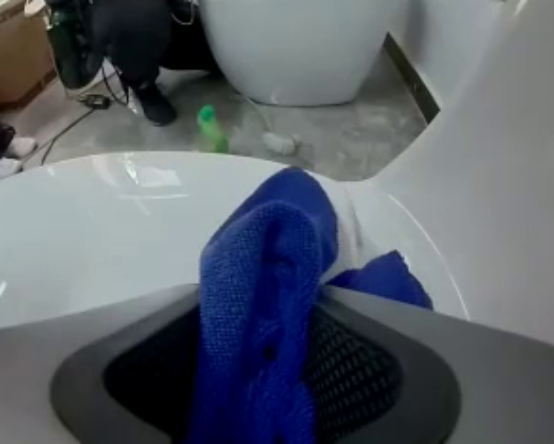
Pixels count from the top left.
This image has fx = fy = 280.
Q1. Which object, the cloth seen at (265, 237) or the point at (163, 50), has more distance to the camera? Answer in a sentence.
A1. When the cloth seen at (265, 237) and the point at (163, 50) are compared by camera distance, the farther is the point at (163, 50).

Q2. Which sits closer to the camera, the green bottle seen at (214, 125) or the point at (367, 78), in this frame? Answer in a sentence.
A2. Comparing how far the green bottle seen at (214, 125) and the point at (367, 78) are from the camera, the nearer is the green bottle seen at (214, 125).

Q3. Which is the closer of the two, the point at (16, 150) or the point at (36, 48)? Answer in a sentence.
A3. The nearer to the camera, of the point at (16, 150) and the point at (36, 48), is the point at (16, 150).

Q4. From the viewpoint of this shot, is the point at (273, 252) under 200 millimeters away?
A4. yep

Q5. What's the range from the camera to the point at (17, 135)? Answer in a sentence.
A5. From the viewpoint of this photo, the point at (17, 135) is 1034 millimeters away.

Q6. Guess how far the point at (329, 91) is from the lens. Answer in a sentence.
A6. From the look of it, the point at (329, 91) is 893 millimeters from the camera.

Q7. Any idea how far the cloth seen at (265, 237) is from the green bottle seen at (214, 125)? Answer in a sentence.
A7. The actual distance between the cloth seen at (265, 237) and the green bottle seen at (214, 125) is close to 637 millimeters.

